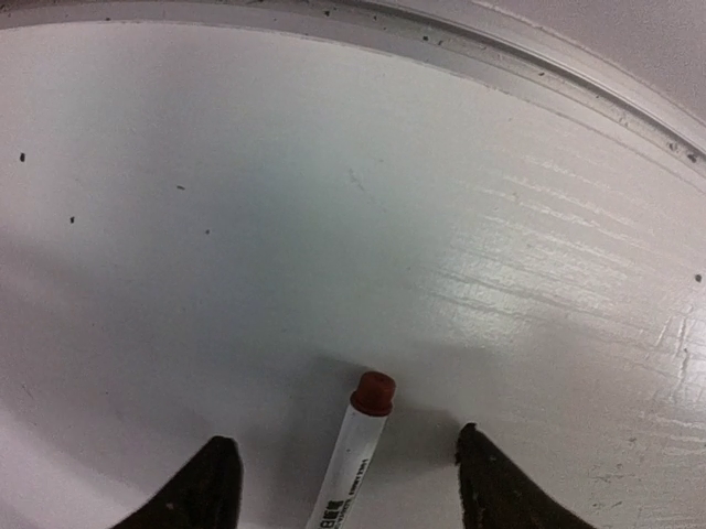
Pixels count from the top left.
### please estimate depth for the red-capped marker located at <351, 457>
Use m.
About 0.090 meters.

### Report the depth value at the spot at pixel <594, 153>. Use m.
About 0.081 meters.

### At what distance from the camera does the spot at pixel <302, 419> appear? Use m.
About 0.098 meters.

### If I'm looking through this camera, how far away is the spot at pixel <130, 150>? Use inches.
About 3.6 inches.

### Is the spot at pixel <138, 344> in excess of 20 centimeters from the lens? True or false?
False.

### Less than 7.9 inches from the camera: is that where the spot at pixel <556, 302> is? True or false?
True.

